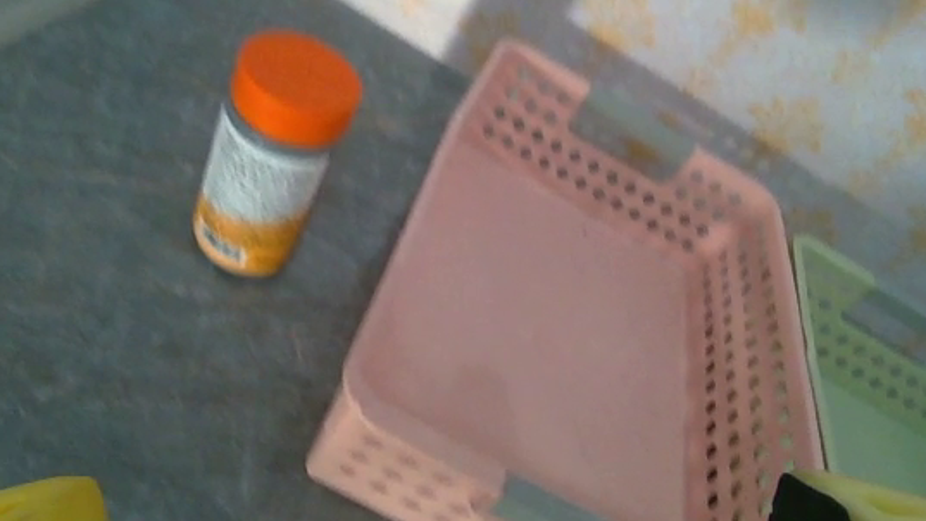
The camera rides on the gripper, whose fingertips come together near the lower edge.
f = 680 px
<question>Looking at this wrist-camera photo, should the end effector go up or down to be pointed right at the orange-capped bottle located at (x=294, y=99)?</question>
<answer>Up</answer>
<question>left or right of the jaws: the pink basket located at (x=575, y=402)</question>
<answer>Right</answer>
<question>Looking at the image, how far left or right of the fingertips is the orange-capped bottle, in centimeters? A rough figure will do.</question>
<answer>6 cm to the left</answer>
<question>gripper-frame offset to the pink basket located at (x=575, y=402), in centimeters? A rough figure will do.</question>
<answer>8 cm to the right, 16 cm down and 23 cm forward</answer>
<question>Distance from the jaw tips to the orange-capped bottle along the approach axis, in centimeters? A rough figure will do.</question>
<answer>19 cm</answer>
